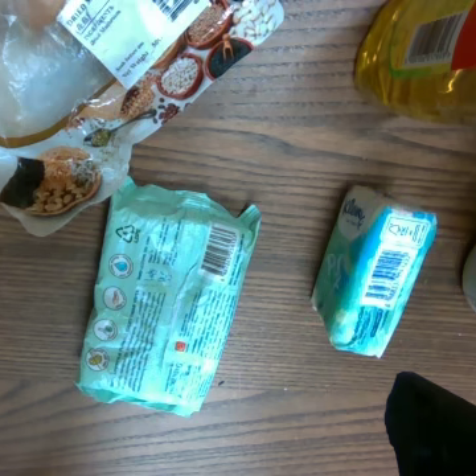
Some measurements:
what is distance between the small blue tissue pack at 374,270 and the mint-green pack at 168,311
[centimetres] Approximately 10 centimetres.
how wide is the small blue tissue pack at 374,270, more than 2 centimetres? Yes.
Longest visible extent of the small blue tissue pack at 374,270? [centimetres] Approximately 7 centimetres.
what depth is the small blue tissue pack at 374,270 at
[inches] Approximately 8 inches.
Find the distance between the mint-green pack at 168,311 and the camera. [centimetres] Approximately 23 centimetres.
